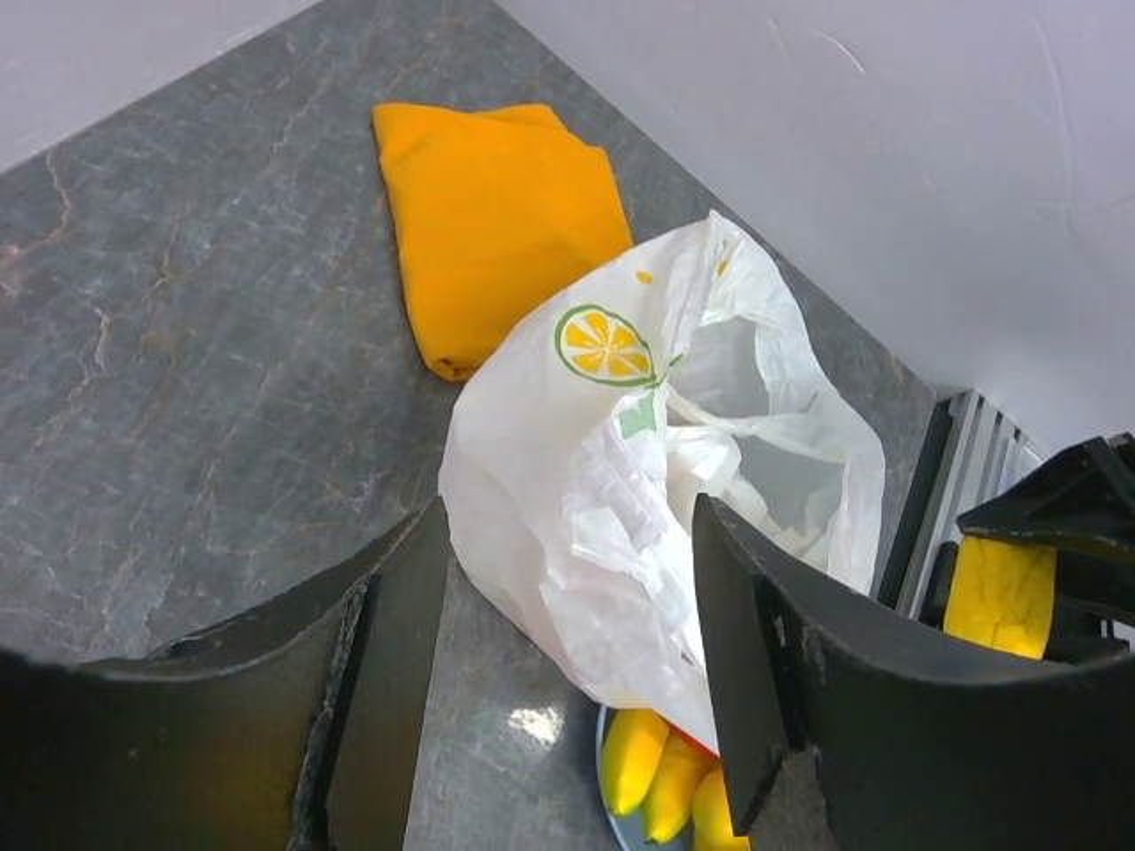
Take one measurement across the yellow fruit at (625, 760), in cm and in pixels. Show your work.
True size ≈ 3.3 cm
Opposite edges: (603, 753), (655, 770)
Apparent size = √((655 − 603)² + (770 − 753)²) = 55 px
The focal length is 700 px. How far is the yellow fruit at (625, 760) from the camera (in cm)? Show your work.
Depth = focal length × true size ÷ apparent size = 700 × 3.3 ÷ 55 = 42.0 cm
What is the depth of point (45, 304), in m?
0.416
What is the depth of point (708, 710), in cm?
30.3
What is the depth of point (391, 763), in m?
0.103
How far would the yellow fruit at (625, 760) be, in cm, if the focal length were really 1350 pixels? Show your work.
Depth = focal length × true size ÷ apparent size = 1350 × 3.3 ÷ 55 = 81.0 cm
